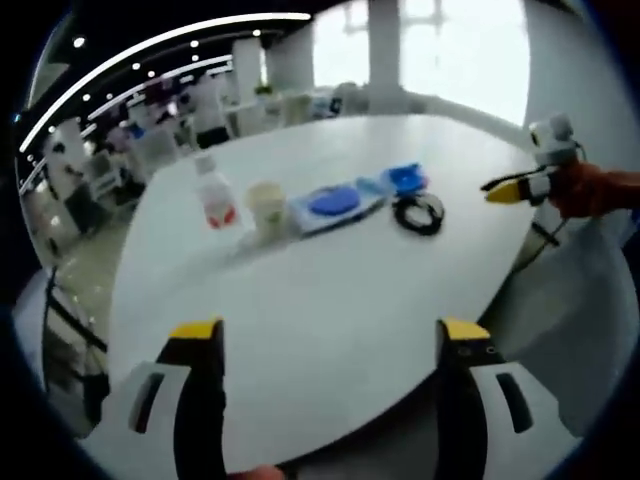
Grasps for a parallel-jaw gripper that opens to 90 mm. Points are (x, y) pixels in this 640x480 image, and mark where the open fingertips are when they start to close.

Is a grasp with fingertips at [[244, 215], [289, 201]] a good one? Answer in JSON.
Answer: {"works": true}

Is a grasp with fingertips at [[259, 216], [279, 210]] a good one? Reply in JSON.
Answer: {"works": false, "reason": "too_narrow"}

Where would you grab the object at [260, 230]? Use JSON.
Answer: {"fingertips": [[244, 213], [289, 201]]}

